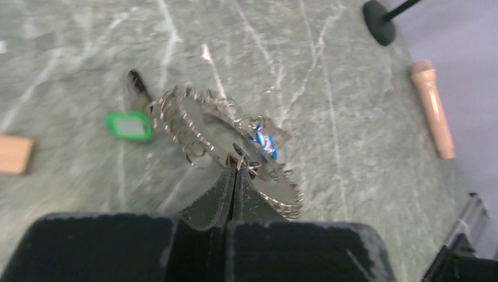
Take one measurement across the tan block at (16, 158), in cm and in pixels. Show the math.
Real size ~ 2.5 cm
Edge pixels: (16, 136), (16, 173)
Apparent size = 173 - 136 = 37 px
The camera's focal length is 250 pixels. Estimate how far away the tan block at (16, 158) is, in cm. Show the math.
Distance from the camera = focal length * real size / apparent size = 250 * 2.5 / 37 = 16.9 cm
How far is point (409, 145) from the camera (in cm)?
51.3
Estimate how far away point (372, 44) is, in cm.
54.1
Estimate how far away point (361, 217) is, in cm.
37.2
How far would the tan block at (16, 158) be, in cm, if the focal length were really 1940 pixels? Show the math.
Distance from the camera = focal length * real size / apparent size = 1940 * 2.5 / 37 = 131.1 cm
